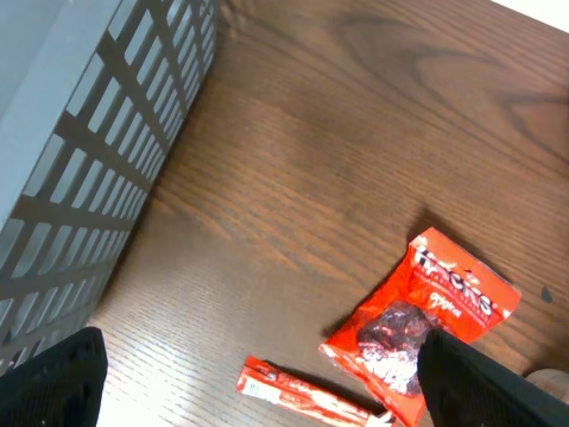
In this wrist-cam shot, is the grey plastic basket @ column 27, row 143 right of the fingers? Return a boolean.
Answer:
false
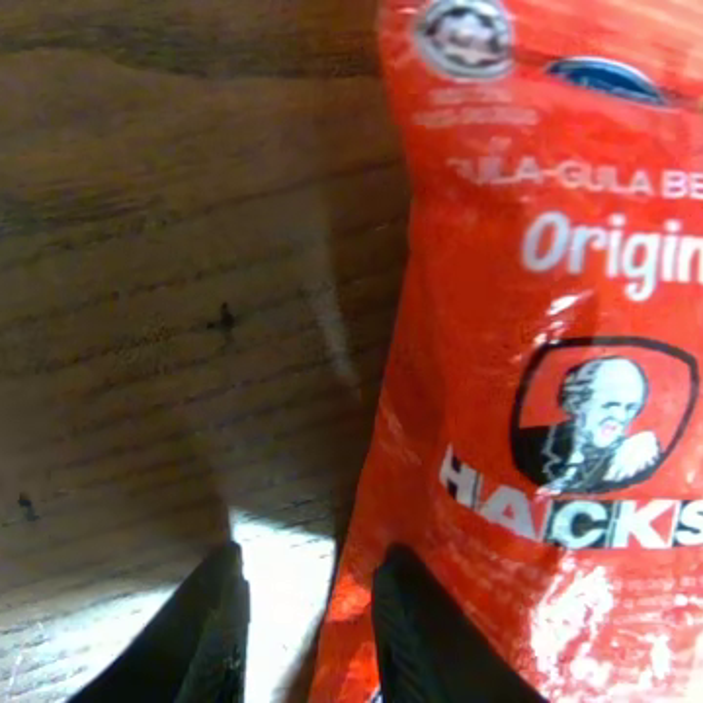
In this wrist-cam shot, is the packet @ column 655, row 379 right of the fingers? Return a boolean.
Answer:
true
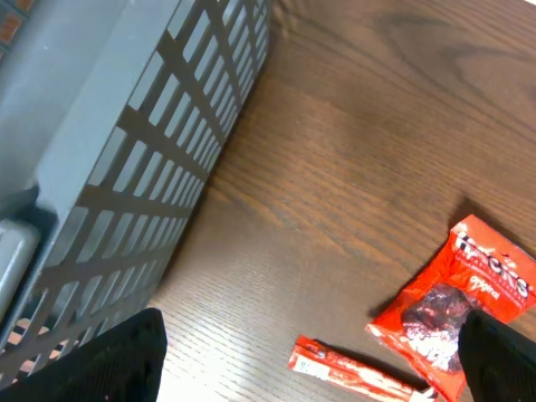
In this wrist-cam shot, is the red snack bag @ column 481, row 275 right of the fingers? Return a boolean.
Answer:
true
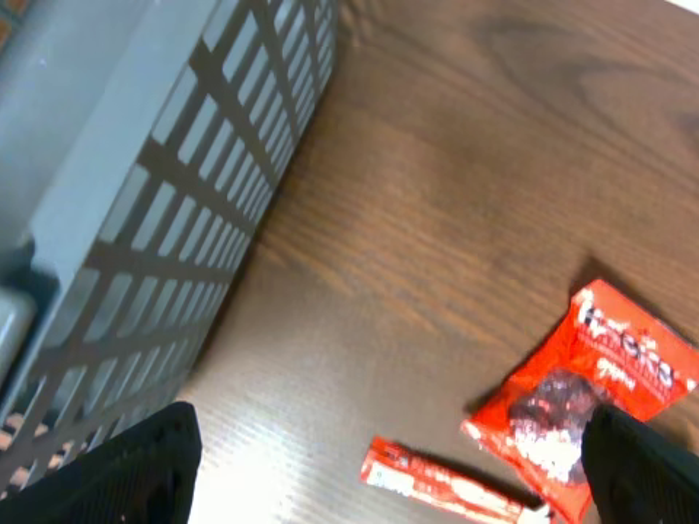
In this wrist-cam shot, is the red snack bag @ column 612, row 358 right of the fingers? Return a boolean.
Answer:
true
